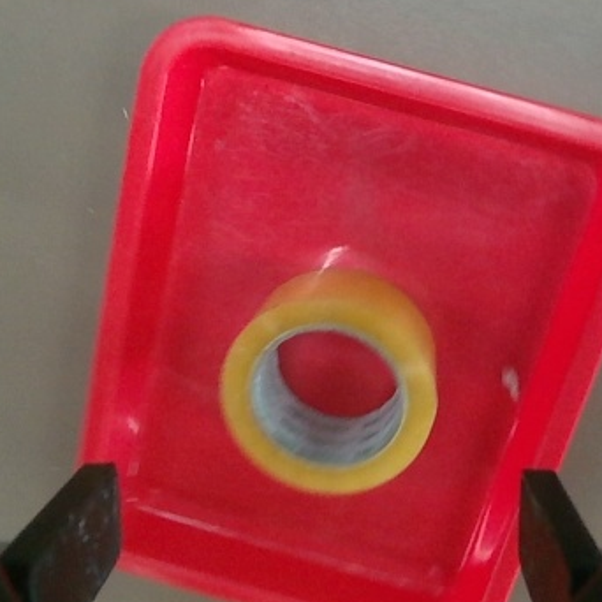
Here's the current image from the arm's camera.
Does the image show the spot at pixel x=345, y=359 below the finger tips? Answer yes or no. no
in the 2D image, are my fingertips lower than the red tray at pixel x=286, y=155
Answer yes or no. yes
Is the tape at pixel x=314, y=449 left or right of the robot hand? left
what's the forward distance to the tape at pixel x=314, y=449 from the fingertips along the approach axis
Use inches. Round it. 8
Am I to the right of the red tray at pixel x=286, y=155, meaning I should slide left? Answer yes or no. yes
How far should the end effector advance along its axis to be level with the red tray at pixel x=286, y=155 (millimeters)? 218
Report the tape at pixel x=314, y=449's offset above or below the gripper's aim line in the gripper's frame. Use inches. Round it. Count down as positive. 3
